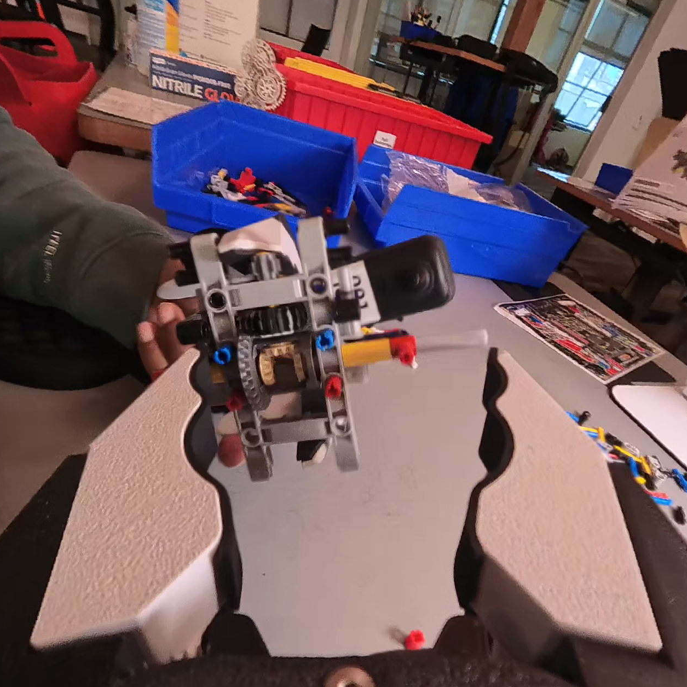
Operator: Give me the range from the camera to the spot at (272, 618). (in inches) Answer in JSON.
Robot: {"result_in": 7.7}
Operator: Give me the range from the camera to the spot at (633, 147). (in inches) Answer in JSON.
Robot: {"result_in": 185.6}
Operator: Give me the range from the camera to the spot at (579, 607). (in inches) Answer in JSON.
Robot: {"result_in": 2.3}
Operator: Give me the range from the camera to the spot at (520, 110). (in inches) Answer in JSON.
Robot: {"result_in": 203.9}
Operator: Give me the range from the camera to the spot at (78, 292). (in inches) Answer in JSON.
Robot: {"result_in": 11.9}
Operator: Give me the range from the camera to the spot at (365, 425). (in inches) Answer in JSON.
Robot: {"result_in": 12.8}
